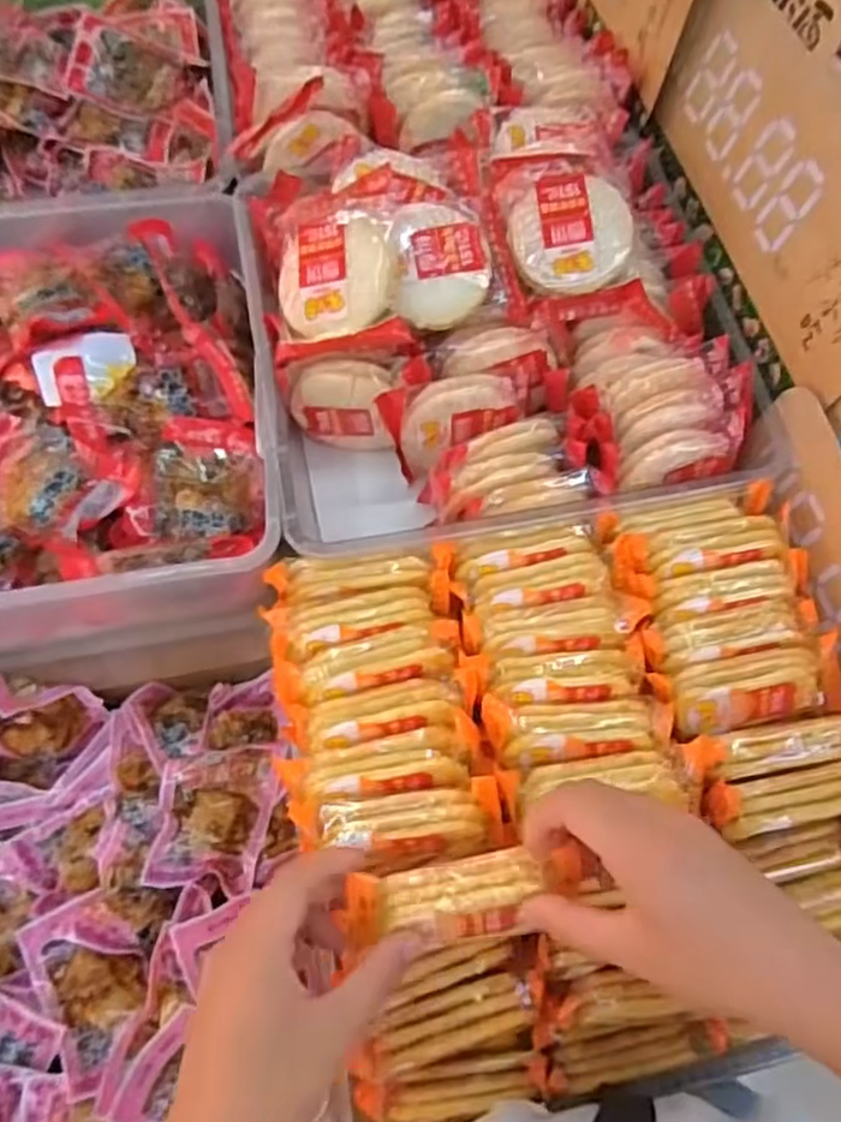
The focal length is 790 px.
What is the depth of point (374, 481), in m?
0.45
